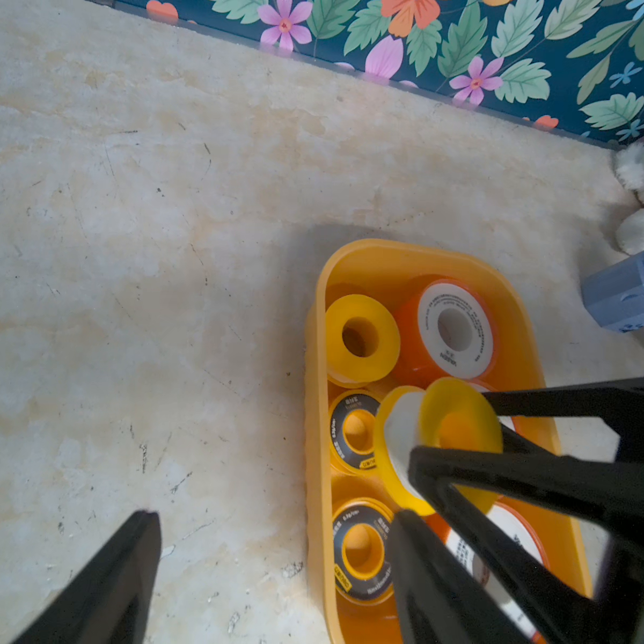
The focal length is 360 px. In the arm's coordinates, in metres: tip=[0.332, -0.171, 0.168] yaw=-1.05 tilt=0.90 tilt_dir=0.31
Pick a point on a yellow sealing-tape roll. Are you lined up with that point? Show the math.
Yellow sealing-tape roll: pixel (363, 338)
Spot straight below the gripper: (221, 503)
Error right in the picture ≈ 0.092 m
Error up in the picture ≈ 0.102 m
Picture right, in the arm's axes = (cos(yaw), sin(yaw)) = (cos(-1.05), sin(-1.05)) = (0.498, -0.867)
Picture up, in the arm's axes = (-sin(yaw), cos(yaw)) = (0.867, 0.498)
Move = error right · picture right + error up · picture up = 0.092 · (0.498, -0.867) + 0.102 · (0.867, 0.498) = (0.134, -0.029) m
Target = tip + move = (0.332, -0.171) + (0.134, -0.029) = (0.466, -0.200) m
Distance to move = √(0.134² + (-0.029)²) = 0.137 m
Lined up (within 0.02 m)? 0.137 ≥ 0.02, so no
